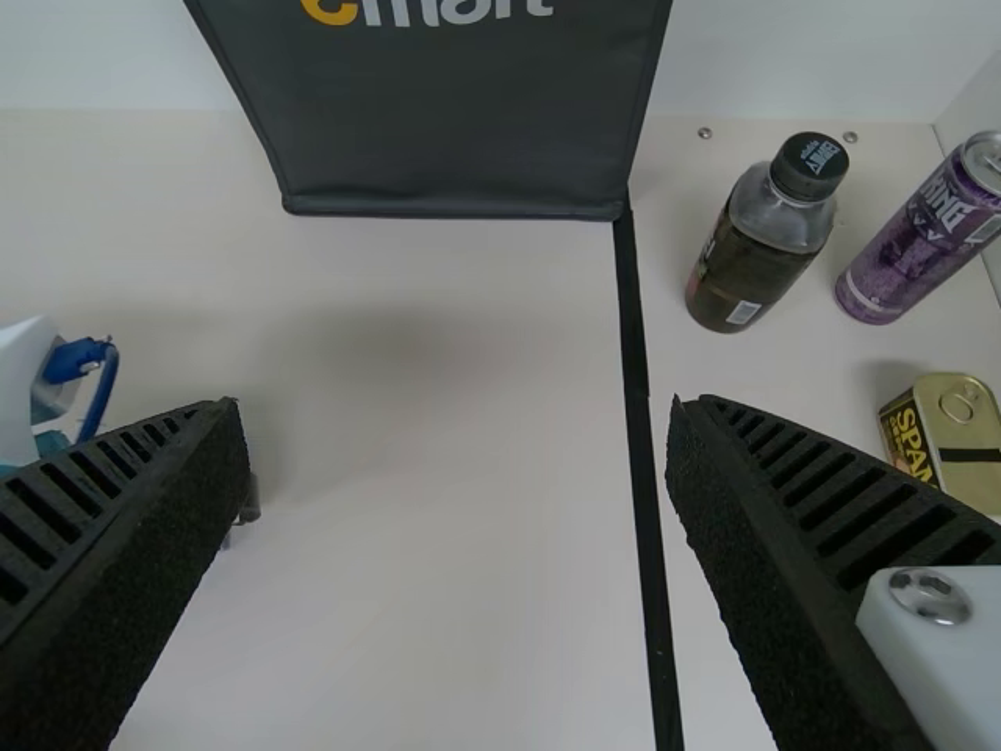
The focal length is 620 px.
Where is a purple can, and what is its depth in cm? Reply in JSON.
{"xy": [931, 227], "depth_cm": 40.6}
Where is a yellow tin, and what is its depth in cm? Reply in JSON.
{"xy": [954, 431], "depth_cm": 41.6}
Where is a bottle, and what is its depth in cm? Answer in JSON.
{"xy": [762, 243], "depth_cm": 39.4}
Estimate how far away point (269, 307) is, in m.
0.502
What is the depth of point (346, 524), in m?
0.428
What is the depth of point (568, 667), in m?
0.392
